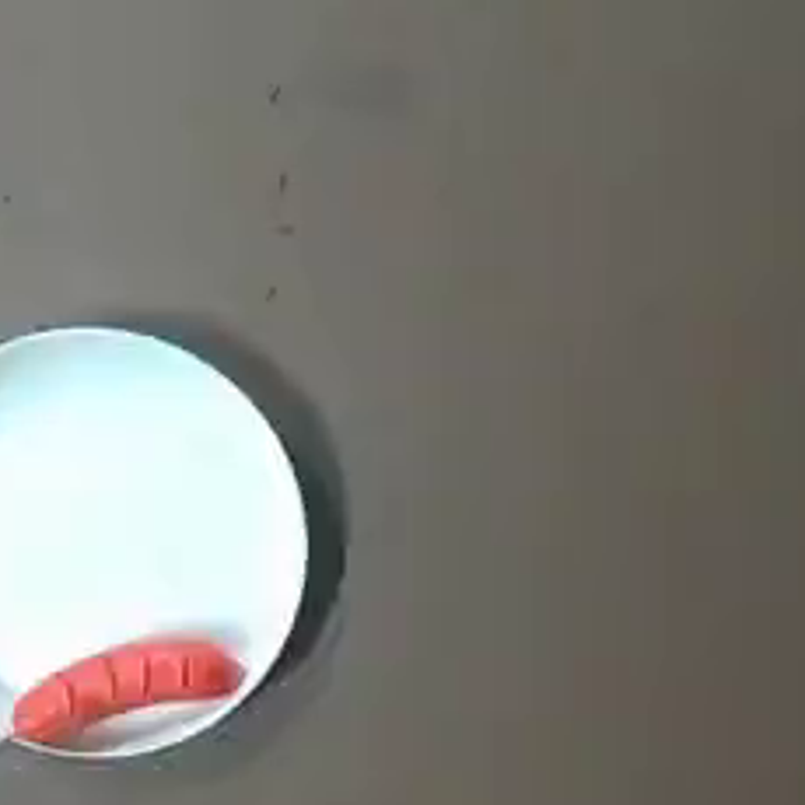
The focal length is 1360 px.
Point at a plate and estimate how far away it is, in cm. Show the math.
Location: (89, 495)
Edges: (92, 330), (92, 757)
Apparent size = 757 − 330 = 427 px
True size ≈ 18.6 cm
Depth = focal length × true size / apparent size = 1360 × 18.6 / 427 = 59.2 cm
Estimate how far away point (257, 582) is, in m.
0.591
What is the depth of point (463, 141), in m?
0.570
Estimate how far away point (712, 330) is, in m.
0.574
